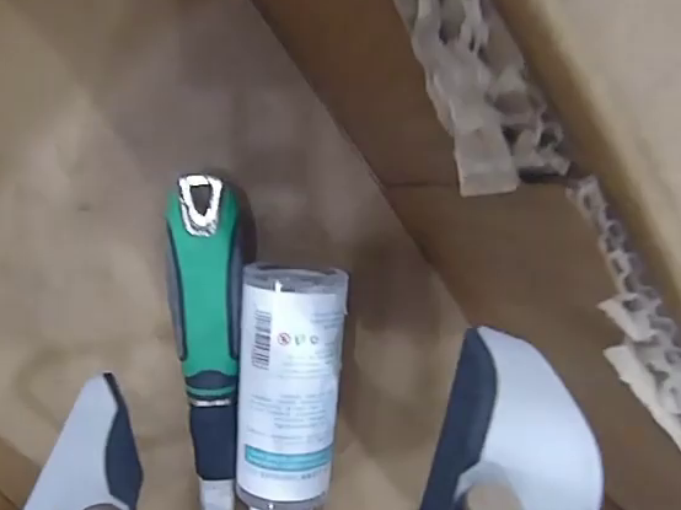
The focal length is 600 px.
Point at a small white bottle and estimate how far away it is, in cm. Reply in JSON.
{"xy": [294, 309], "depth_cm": 20.0}
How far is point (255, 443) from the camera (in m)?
0.219
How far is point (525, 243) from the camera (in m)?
0.130
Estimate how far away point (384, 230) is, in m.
0.246
